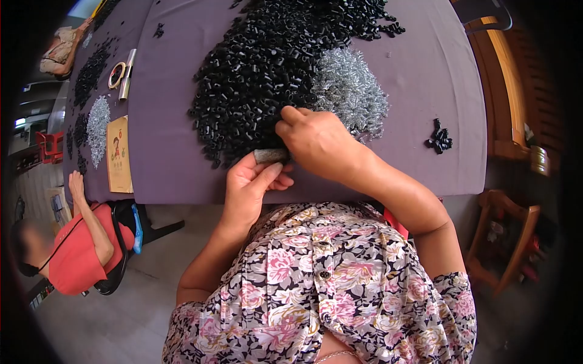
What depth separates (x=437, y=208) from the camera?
0.725ft

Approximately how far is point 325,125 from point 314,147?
0.03 m

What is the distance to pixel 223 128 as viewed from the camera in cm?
29.5

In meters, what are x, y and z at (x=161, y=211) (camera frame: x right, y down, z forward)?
(-0.824, 0.120, 0.992)

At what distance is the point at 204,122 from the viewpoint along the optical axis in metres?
0.29

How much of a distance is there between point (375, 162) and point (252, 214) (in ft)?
0.60

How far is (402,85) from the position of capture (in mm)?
255

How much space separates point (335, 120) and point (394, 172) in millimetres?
108

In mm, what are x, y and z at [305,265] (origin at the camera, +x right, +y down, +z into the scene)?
(18, 80, 194)

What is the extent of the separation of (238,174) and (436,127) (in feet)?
1.26

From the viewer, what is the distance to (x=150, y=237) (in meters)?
0.73

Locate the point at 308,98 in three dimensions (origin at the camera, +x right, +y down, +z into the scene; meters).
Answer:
(0.029, -0.141, 0.252)

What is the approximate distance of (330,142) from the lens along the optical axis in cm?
21.6

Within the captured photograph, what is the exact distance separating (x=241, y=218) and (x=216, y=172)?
0.12 meters

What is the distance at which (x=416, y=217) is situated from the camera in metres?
0.23

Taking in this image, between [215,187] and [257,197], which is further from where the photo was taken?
[215,187]

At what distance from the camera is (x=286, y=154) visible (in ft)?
0.90

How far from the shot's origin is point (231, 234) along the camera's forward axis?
26.4 centimetres

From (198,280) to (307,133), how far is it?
0.987ft
